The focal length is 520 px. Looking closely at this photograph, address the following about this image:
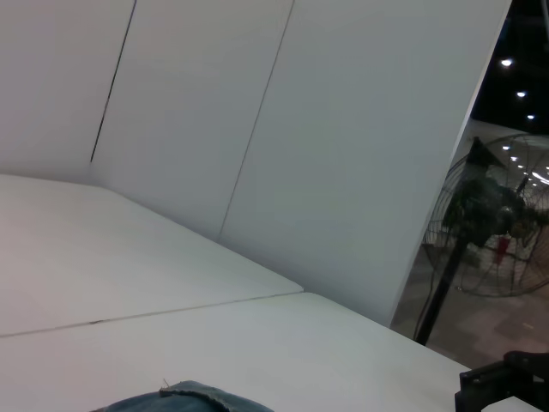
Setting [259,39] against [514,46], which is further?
[514,46]

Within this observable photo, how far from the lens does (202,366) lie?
1.633 ft

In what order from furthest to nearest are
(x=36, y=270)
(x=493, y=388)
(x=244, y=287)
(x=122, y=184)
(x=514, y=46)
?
1. (x=514, y=46)
2. (x=122, y=184)
3. (x=244, y=287)
4. (x=36, y=270)
5. (x=493, y=388)

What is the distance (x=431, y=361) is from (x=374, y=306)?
0.178 metres

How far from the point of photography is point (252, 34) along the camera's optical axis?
1.058 meters

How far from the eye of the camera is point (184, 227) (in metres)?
1.062

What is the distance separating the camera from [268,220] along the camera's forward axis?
1.012 metres

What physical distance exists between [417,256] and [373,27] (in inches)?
16.30

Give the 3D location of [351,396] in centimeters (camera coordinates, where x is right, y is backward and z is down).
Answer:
(8.4, -53.7, 19.1)

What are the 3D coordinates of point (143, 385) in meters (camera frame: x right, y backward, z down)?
(-0.103, -0.433, 0.145)

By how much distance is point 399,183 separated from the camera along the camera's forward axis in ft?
2.930

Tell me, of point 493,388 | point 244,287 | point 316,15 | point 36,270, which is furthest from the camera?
point 316,15

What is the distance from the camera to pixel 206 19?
109.8cm

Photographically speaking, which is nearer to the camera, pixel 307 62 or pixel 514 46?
pixel 307 62

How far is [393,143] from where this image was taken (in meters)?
0.905

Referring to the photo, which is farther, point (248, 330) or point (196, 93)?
point (196, 93)

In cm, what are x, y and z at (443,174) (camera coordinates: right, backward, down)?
(28.5, -86.0, -5.6)

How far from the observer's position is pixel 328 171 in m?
0.960

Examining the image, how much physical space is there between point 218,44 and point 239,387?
2.599 feet

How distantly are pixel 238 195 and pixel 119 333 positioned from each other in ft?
1.857

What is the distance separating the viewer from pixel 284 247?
98.9 cm

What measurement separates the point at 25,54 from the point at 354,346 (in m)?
0.784

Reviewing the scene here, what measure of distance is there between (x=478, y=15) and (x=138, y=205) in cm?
74.4
